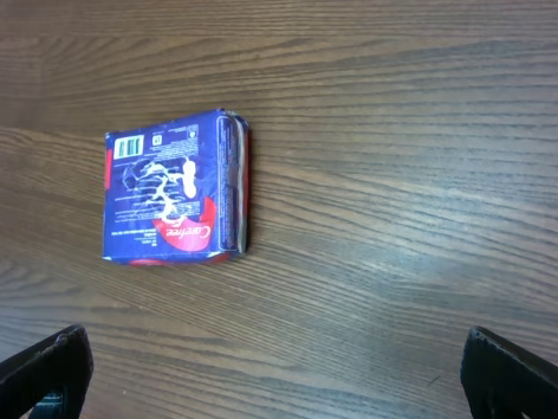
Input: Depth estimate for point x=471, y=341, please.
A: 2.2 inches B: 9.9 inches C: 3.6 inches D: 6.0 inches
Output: C
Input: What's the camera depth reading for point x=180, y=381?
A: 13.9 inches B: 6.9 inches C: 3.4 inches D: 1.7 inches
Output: A
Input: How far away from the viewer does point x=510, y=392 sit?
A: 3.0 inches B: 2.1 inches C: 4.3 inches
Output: A
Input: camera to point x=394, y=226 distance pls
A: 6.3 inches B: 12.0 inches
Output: B
